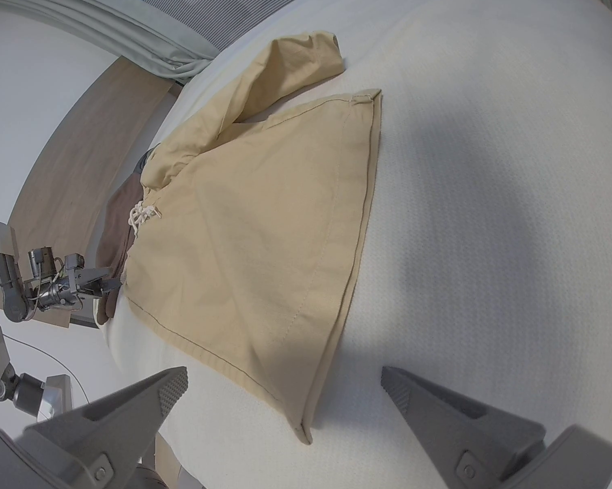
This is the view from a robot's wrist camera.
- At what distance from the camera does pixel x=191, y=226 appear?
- about 0.227 metres
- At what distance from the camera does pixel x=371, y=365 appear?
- about 0.085 metres
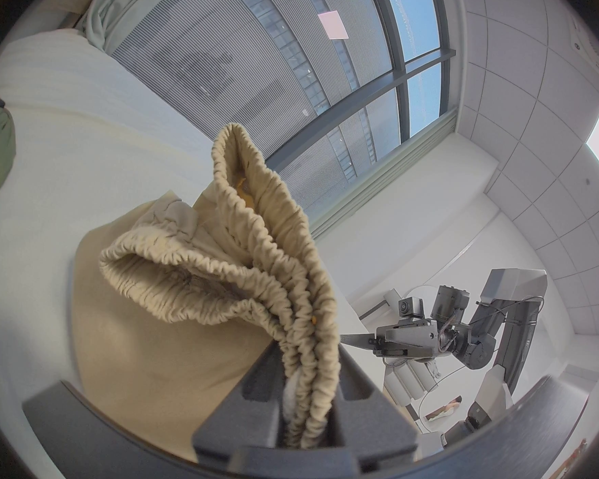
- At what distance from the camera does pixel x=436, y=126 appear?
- about 1.539 metres
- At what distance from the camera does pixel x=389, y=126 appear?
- about 1.547 metres
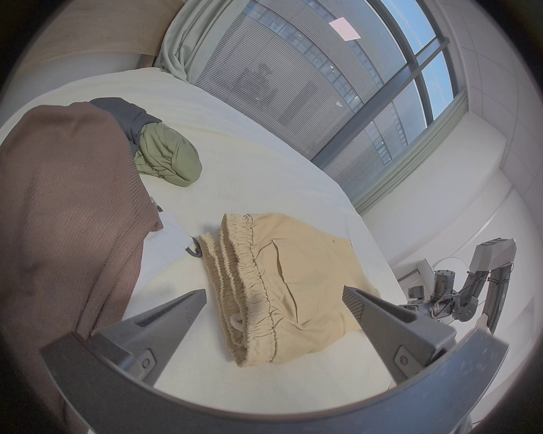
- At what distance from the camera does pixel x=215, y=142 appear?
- about 0.343 metres
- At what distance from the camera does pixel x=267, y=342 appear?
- about 0.106 metres
